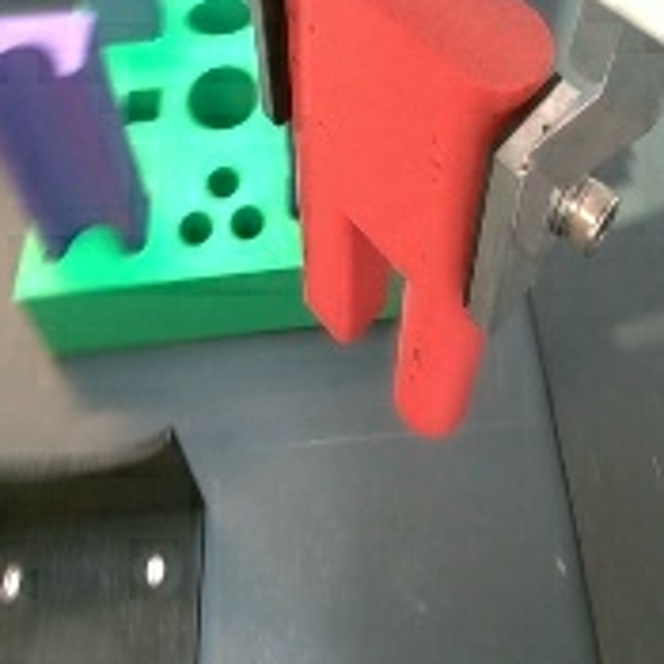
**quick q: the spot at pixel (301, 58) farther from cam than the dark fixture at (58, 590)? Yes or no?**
no

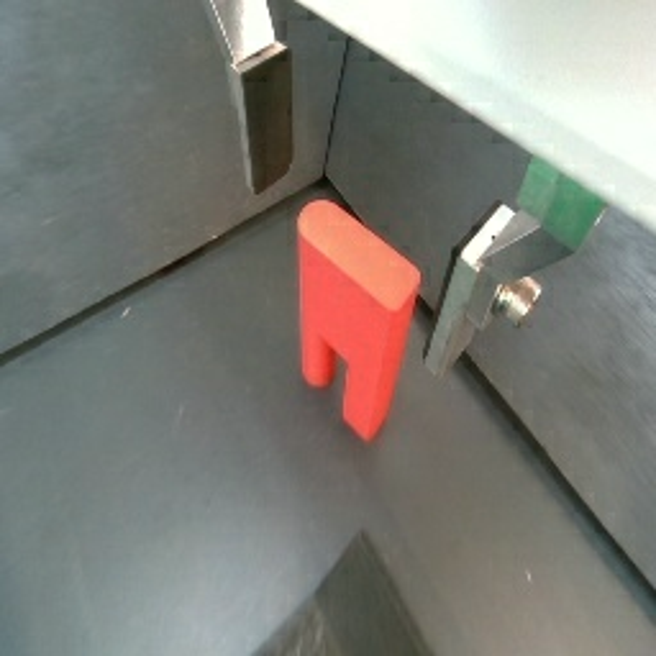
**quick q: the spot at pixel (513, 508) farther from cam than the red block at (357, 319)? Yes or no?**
yes

